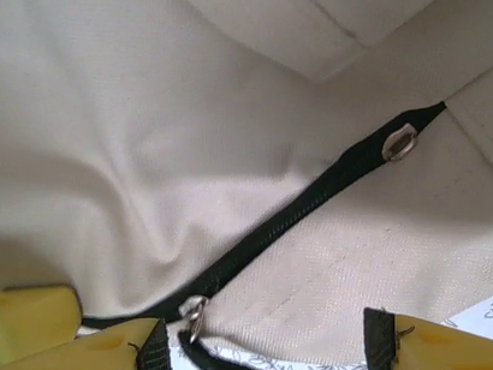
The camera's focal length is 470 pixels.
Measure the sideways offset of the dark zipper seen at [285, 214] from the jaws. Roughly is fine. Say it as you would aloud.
five millimetres to the right
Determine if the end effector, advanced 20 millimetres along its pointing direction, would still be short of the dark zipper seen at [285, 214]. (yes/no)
yes
